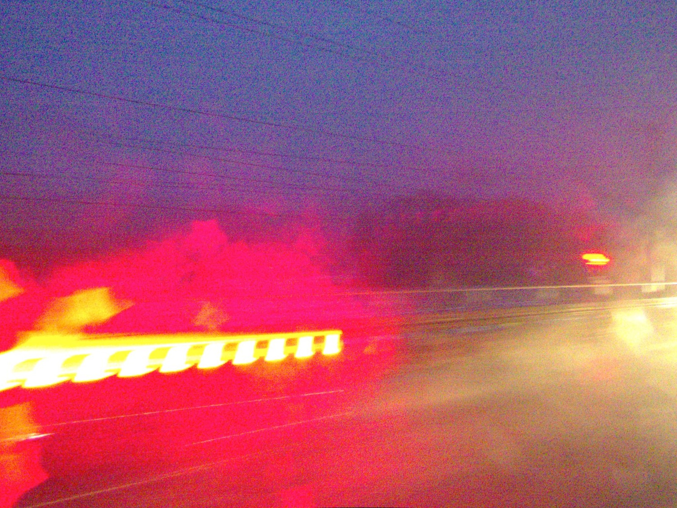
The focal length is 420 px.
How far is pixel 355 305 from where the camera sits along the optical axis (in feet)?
8.80

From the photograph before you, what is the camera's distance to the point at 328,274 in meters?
2.69

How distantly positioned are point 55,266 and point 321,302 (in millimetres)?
1312

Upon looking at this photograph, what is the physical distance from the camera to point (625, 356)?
6.53 metres

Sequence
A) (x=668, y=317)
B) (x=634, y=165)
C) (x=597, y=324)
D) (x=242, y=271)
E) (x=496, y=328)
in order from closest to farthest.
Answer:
(x=242, y=271)
(x=496, y=328)
(x=597, y=324)
(x=668, y=317)
(x=634, y=165)

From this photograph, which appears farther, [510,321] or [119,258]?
[510,321]

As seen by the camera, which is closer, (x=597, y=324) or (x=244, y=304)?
(x=244, y=304)

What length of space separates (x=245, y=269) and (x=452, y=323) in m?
5.72

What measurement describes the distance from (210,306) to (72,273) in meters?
0.63

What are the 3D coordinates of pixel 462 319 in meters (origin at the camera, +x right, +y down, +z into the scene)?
(2.27, 1.16, 7.48)

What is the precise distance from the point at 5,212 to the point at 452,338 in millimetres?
7481

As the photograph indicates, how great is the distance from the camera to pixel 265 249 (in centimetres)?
258

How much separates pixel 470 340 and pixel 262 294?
661cm

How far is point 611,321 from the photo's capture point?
9852 millimetres

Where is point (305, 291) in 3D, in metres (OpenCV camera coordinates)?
(-0.20, 0.22, 2.57)

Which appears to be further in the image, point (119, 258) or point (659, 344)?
point (659, 344)

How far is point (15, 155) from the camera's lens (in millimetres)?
1422

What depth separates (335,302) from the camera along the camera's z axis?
2612 millimetres

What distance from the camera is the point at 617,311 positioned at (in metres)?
11.7

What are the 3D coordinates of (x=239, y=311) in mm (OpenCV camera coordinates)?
(-536, 300, 2308)

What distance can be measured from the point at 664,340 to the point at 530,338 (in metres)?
2.50

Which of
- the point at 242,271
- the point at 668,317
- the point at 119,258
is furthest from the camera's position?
the point at 668,317

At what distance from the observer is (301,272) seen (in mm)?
2626
